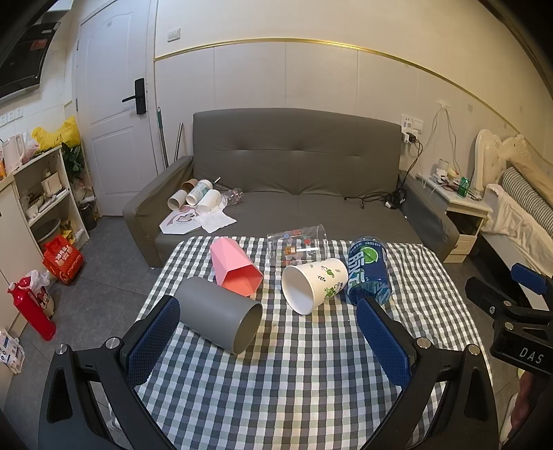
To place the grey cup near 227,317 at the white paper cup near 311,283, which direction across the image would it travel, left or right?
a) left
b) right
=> b)
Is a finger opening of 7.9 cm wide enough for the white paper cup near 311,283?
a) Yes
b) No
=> a)
